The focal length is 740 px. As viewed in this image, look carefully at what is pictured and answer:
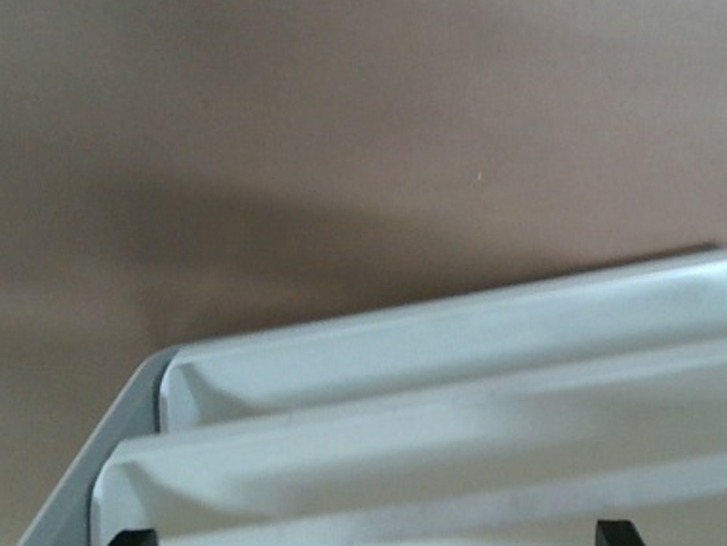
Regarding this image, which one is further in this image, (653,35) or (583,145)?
(583,145)

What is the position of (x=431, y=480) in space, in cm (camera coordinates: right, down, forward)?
(2.4, 7.1, 25.4)

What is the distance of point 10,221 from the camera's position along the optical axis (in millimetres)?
327

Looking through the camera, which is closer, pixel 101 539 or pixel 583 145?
pixel 101 539

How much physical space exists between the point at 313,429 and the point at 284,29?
149 millimetres

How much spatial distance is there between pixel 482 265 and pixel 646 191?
0.075 m

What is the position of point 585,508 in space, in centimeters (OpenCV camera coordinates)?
(5.5, 5.9, 18.0)

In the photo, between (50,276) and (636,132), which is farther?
(50,276)

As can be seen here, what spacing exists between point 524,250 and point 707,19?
11.5 cm

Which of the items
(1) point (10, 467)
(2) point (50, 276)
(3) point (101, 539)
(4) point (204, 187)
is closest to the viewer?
(3) point (101, 539)

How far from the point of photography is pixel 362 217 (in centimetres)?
31.3

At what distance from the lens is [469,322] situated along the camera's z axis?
30.4 cm

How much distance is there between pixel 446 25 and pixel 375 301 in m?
0.122

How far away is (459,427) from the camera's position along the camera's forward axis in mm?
249

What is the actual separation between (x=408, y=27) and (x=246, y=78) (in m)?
0.066

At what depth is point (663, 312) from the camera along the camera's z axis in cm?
29.0

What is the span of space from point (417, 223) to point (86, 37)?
0.486 feet

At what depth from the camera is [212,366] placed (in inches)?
13.02

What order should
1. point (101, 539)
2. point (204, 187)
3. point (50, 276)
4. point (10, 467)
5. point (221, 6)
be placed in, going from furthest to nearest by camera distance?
point (10, 467), point (50, 276), point (204, 187), point (221, 6), point (101, 539)

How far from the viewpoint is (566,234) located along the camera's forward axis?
30.9 centimetres

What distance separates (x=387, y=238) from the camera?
316mm

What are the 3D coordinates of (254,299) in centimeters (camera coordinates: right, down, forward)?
(-4.8, 1.2, 33.5)

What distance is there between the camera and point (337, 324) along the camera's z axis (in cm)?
32.0
